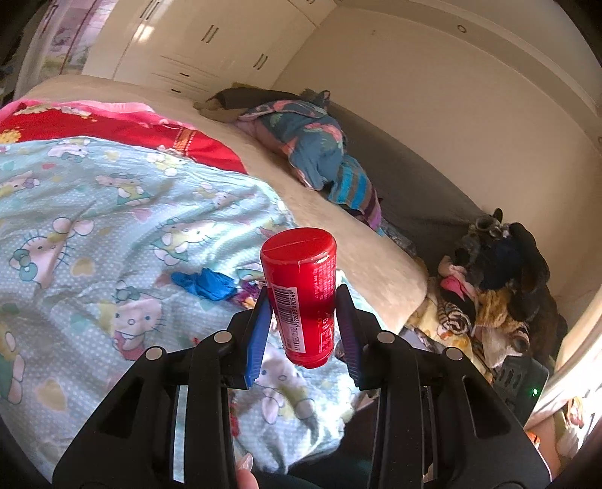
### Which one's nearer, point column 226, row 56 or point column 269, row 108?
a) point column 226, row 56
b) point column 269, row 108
b

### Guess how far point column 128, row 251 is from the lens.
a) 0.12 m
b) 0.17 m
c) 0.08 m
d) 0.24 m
d

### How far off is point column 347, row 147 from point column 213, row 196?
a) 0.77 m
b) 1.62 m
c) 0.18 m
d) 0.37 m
b

